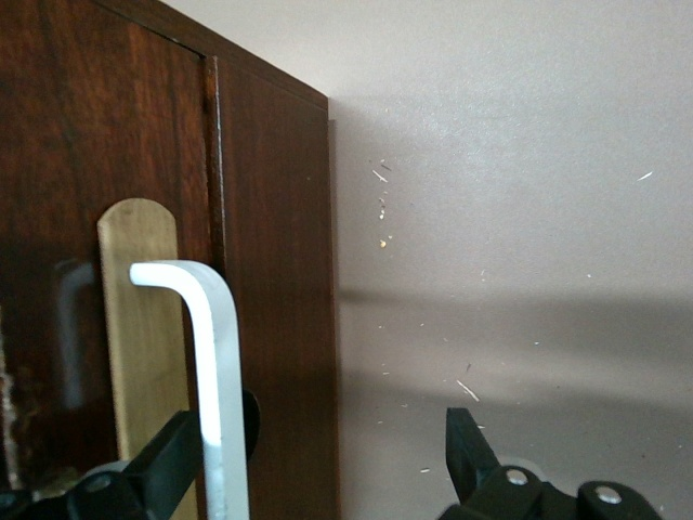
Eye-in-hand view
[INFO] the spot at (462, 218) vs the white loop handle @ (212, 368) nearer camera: the white loop handle @ (212, 368)
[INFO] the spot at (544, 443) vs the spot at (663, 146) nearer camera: the spot at (663, 146)
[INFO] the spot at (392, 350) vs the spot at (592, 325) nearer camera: the spot at (592, 325)
